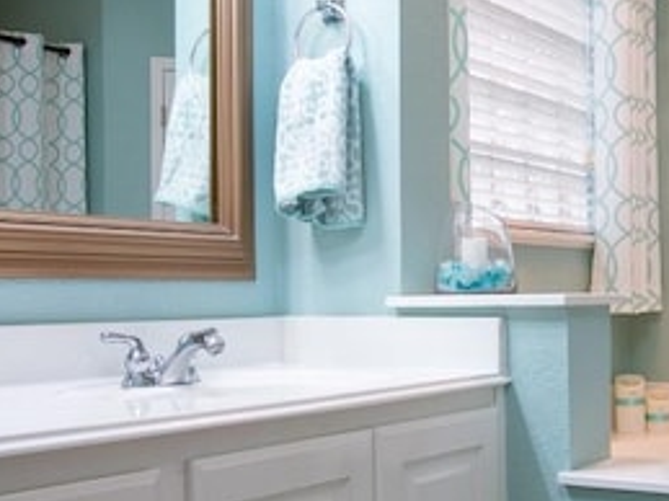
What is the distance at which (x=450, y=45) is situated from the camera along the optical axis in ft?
7.54

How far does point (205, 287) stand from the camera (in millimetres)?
2116

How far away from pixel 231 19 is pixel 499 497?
3.65 feet

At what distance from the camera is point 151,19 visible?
2.08 meters

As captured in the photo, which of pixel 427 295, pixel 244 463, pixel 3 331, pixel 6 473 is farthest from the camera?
pixel 427 295

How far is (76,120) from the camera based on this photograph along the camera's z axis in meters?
1.94

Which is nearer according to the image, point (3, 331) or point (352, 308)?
point (3, 331)

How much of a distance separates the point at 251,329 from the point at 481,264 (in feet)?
1.63

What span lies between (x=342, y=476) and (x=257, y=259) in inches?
31.1

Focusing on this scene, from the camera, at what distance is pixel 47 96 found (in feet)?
6.22

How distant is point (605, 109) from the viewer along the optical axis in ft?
9.75

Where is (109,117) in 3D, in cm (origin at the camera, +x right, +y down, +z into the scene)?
(-41, -24, 200)

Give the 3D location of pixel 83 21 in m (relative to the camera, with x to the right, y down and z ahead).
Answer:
(-0.44, -0.41, 1.96)

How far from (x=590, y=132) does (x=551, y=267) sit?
18.4 inches

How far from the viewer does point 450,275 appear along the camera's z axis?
6.93 ft

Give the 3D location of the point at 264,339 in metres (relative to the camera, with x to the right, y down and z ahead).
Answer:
(-0.14, 0.19, 2.17)

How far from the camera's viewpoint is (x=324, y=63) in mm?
2087

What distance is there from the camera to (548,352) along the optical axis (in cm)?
182

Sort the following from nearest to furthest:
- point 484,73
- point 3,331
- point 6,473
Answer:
point 6,473
point 3,331
point 484,73

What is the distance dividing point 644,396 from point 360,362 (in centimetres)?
142

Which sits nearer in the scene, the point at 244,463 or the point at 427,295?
the point at 244,463

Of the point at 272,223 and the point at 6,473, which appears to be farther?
the point at 272,223

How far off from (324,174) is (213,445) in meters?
0.81
